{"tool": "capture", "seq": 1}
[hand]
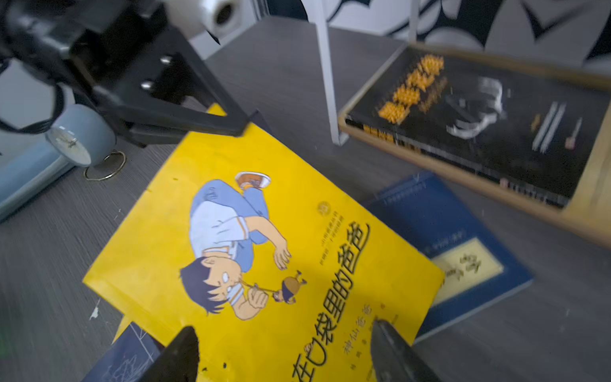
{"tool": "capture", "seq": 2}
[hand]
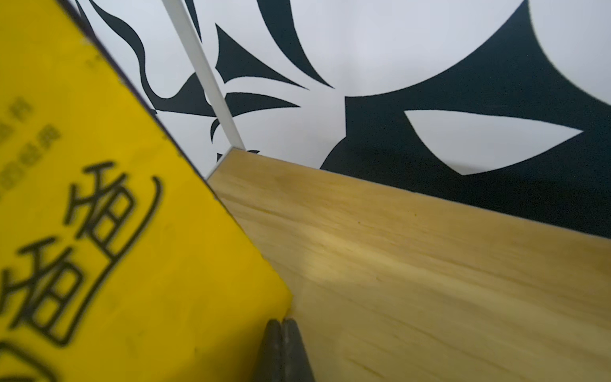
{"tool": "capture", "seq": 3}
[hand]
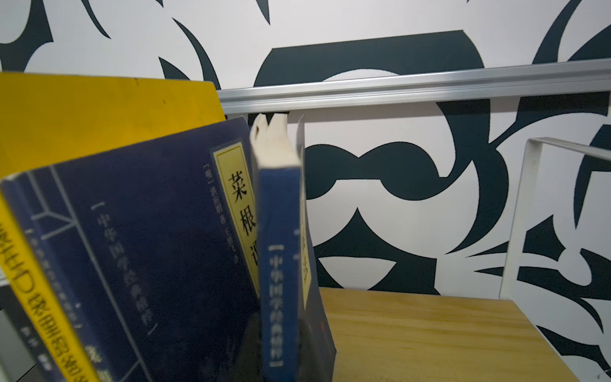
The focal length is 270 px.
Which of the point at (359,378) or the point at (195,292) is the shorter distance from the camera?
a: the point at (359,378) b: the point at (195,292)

b

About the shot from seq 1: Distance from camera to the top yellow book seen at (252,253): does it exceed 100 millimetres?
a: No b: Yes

b

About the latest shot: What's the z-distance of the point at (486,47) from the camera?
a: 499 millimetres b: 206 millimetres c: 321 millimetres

c

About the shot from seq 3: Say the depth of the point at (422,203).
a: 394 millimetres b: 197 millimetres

a

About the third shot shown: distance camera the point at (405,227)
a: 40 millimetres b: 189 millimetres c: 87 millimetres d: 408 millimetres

d

